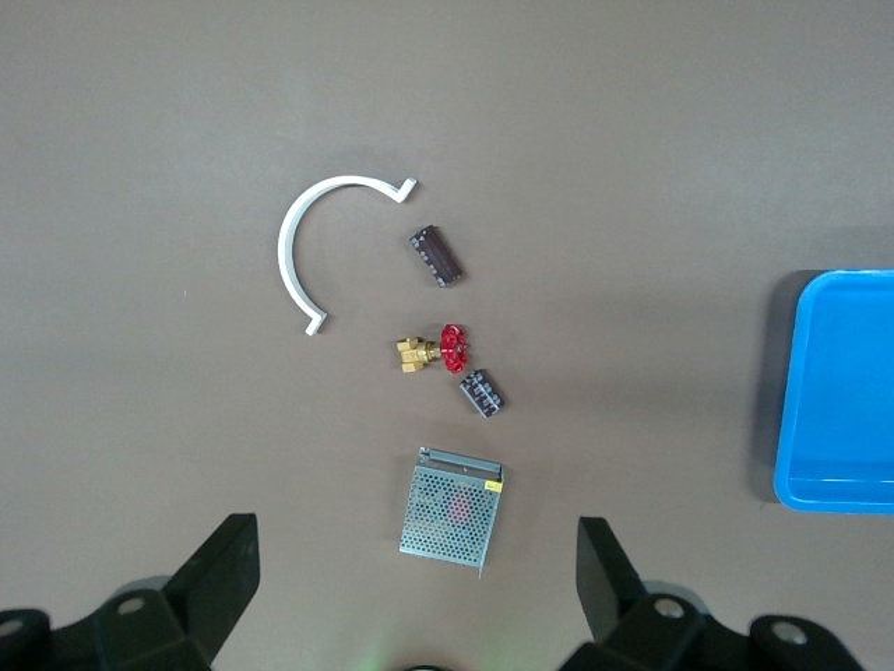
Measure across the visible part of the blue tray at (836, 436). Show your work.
Physical size ~ 26.3 cm
Edge pixels: (833, 271), (833, 512)
Apparent size = 512 - 271 = 241 px
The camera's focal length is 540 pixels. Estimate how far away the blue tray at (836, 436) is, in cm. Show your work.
Distance from the camera = focal length * physical size / apparent size = 540 * 26.3 / 241 = 58.9 cm
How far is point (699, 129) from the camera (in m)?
0.55
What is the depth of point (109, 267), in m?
0.61
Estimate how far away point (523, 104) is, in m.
0.55
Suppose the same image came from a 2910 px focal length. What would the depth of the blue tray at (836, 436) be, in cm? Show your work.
Distance from the camera = focal length * physical size / apparent size = 2910 * 26.3 / 241 = 317.6 cm
